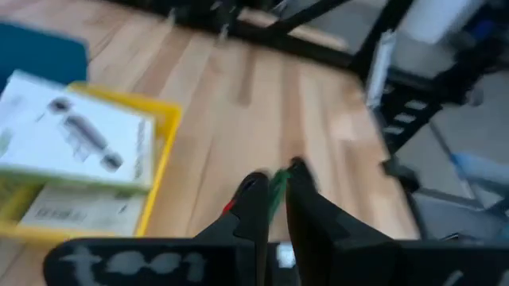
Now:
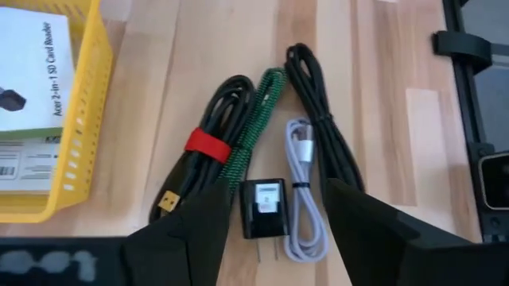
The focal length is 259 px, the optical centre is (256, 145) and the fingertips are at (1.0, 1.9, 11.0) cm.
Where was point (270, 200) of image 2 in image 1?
[288, 258]
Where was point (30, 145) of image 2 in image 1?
[103, 200]
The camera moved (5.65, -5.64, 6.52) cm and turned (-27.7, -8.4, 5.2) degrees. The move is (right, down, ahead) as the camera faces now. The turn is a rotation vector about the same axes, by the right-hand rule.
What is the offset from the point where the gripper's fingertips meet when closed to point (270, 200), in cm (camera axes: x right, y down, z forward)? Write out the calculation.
Match in image 1: (288, 258)
Lens distortion: small
With the camera's turn undone = (288, 258) rotated by (27.7, 8.4, -5.2) degrees = (328, 123)
Disparity in y = 123 - 200 = -77 px
Pixels from centre = 123 - 145 = -22 px
Depth = (focal length × move down - pixels from centre × move ahead) / disparity = (259 × (-5.64) - (-22) × 6.52) / (-77) = (-1460.76 - (-143.44)) / (-77) = -1317.32 / (-77) = 17.1 cm
Right of the camera = (x - centre x) × depth / focal length = (270 - 256) × 17.1 / 259 = 0.9 cm
Down from the camera = (y - centre y) × depth / focal length = (200 - 145) × 17.1 / 259 = 3.6 cm
From the fingertips = (right, down, depth) - fingertips = (0.9, 3.6, 17.1) - (1.0, 1.9, 11.0) = (-0.1, 1.7, 6.1) cm
Between the fingers? no
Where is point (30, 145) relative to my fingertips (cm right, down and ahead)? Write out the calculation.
Match in image 1: (103, 200)
Lens distortion: small
With the camera's turn undone = (103, 200) rotated by (27.7, 8.4, -5.2) degrees = (150, 84)
Disparity in x = 150 - 30 = 120 px
Pixels from centre = 150 - 256 = -106 px
Depth = (focal length × move right - pixels from centre × move ahead) / disparity = (259 × 5.65 - (-106) × 6.52) / 120 = (1463.35 - (-691.12)) / 120 = 2154.47 / 120 = 18.0 cm
Right of the camera ≈ -16.0 cm
Down from the camera ≈ 0.1 cm
From the fingertips = (right, down, depth) - fingertips = (-16.0, 0.1, 18.0) - (1.0, 1.9, 11.0) = (-17.0, -1.8, 7.0) cm
Between the fingers? no
